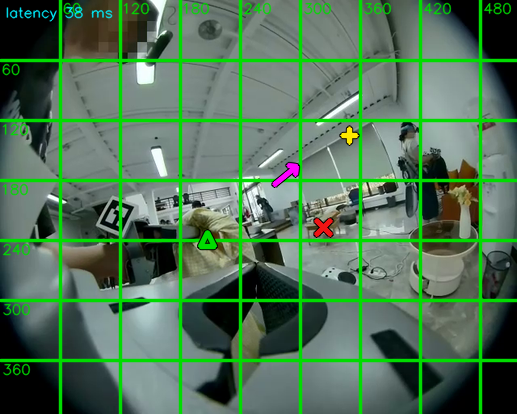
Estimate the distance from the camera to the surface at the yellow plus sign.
3.02 meters
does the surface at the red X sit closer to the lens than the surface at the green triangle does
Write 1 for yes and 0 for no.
0
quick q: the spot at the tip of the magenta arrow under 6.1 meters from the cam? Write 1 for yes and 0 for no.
1
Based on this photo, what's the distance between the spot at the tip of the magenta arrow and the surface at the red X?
3.16 meters
